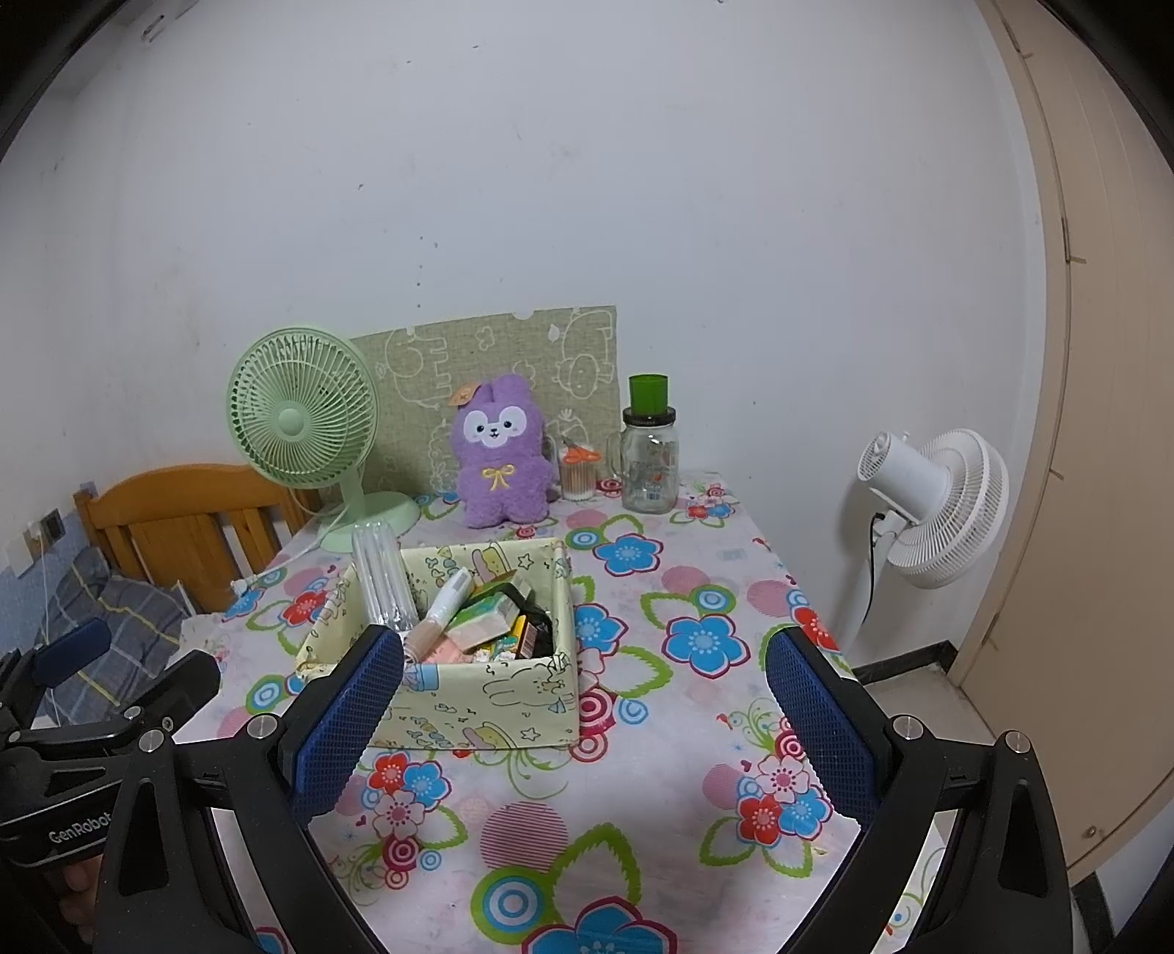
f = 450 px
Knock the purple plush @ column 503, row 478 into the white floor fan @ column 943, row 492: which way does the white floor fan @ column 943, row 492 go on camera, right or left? right
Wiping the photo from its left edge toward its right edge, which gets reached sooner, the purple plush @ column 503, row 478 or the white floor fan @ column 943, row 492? the purple plush
